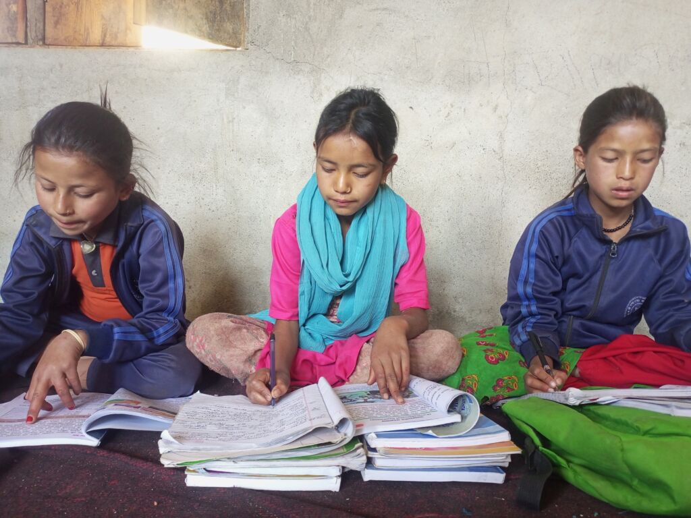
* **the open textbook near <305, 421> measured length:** 0.373 m
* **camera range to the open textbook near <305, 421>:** 0.890 m
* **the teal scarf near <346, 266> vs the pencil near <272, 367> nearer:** The pencil
